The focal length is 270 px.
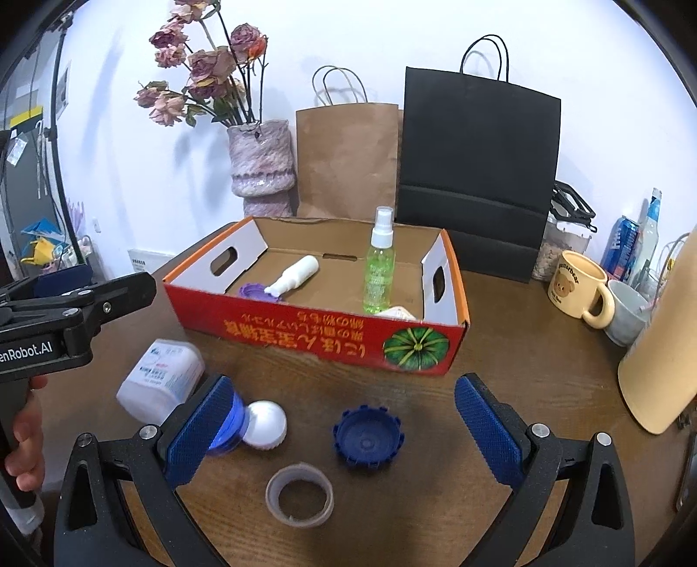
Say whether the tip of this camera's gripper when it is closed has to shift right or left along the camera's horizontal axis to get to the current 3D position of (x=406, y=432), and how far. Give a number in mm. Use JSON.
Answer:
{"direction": "right", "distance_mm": 50}

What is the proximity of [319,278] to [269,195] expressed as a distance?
218mm

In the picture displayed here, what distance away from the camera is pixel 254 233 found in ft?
1.415

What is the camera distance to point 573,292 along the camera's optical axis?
0.292 meters

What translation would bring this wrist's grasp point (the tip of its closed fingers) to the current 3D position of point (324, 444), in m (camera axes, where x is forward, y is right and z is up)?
(0.060, -0.017, -0.082)

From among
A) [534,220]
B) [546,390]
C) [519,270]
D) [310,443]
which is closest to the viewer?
[310,443]

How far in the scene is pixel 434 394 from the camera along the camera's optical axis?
0.227 m

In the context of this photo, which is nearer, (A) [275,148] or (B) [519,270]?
(B) [519,270]

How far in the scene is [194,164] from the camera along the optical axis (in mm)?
593

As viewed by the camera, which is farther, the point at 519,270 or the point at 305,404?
the point at 519,270

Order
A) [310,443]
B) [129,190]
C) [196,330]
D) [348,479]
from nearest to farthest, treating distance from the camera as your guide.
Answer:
[348,479], [310,443], [196,330], [129,190]

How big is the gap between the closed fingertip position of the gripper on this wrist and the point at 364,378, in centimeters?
12.4

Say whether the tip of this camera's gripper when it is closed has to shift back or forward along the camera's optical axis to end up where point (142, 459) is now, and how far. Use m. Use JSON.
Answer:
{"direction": "back", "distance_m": 0.082}

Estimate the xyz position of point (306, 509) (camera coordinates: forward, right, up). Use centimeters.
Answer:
(14.3, -2.7, -15.1)

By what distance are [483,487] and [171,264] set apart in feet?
1.905

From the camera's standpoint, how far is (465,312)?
0.213m

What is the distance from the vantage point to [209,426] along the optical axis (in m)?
0.079

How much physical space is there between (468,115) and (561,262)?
0.869 feet

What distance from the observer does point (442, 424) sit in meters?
0.200

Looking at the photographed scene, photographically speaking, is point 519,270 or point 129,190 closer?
point 519,270

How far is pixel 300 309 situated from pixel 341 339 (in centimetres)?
4.6

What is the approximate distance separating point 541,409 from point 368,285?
23.5 cm

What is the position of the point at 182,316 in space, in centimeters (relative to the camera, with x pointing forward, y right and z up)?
(28.3, -19.8, -2.5)

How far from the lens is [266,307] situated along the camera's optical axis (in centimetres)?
23.3

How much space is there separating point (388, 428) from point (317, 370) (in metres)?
0.094

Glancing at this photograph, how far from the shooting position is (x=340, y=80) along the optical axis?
15.45 inches

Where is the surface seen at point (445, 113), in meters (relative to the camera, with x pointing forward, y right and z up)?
(0.302, 0.146, 0.264)
